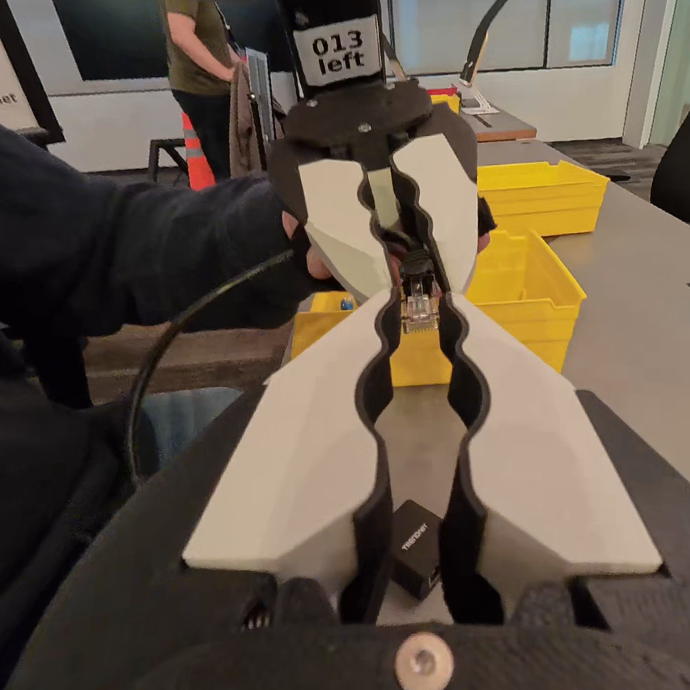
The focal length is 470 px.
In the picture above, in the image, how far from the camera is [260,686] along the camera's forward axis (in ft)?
0.165

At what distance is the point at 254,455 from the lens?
83 mm

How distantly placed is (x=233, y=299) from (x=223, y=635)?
1.122 ft

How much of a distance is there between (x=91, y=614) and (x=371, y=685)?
0.119 feet

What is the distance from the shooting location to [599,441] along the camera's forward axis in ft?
0.250

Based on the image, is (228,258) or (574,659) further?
(228,258)

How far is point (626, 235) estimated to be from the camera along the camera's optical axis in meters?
0.817

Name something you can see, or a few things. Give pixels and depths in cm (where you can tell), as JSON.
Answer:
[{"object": "small black switch", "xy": [413, 552], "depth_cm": 31.9}, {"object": "yellow bin", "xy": [529, 296]}, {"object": "standing person", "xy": [194, 53], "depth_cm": 268.3}]

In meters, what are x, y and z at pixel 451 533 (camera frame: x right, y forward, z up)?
(0.077, 0.322, -0.131)

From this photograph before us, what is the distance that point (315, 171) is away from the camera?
0.209 metres

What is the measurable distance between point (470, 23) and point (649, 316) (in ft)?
16.263

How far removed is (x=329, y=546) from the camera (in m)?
0.068

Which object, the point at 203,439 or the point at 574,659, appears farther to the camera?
the point at 203,439

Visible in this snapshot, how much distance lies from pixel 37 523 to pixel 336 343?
325 mm

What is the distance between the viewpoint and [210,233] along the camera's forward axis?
37.4cm

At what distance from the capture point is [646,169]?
3.751 meters

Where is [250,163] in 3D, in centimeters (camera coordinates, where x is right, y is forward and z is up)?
(-50.9, 284.2, 104.6)
